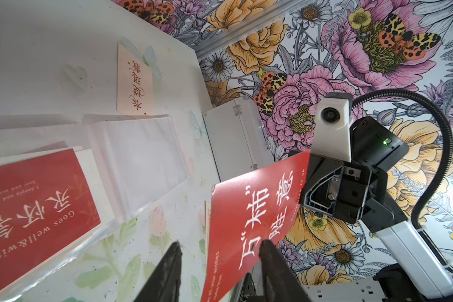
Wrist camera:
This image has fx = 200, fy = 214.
Is it correct to say that the cream card at pixel <135, 100> sits farther from the camera than the red card at pixel <20, 209>?

yes

To slide the red card at pixel <20, 209> away from the cream card at pixel <135, 100>, which way should I push it, right or left, from the camera's view?

left

If you read the photo like a line of Hebrew text, does the red card at pixel <20, 209> come before or after the middle?

after

Relative to the gripper, which way, right or left in the camera view, is the cream card at pixel <135, 100>'s sideways misalignment?

left

If the two were slid sideways, each keeping its distance from the camera, until they overlapped in the picture, which of the cream card at pixel <135, 100> or the red card at pixel <20, 209> would be on top?

the red card

